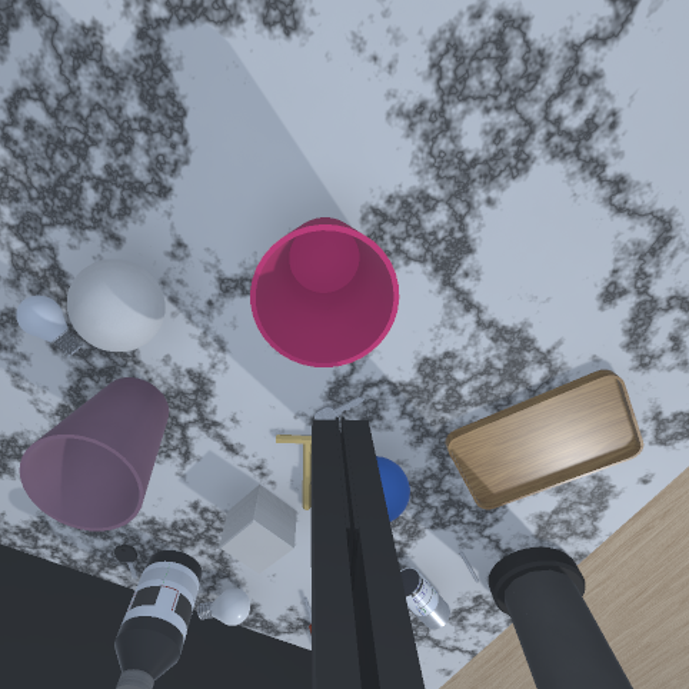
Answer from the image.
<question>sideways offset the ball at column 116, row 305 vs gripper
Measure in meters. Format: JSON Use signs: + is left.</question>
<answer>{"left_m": 0.135}</answer>
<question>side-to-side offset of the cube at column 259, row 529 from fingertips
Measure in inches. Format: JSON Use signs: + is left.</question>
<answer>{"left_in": 1.9}</answer>
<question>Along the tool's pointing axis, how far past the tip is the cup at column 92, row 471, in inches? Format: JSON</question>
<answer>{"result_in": 7.6}</answer>
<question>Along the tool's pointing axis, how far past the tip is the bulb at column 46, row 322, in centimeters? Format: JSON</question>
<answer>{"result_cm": 22.2}</answer>
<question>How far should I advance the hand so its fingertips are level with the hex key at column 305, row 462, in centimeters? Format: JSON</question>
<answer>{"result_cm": 23.6}</answer>
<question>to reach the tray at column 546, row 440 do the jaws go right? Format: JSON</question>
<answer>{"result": true}</answer>
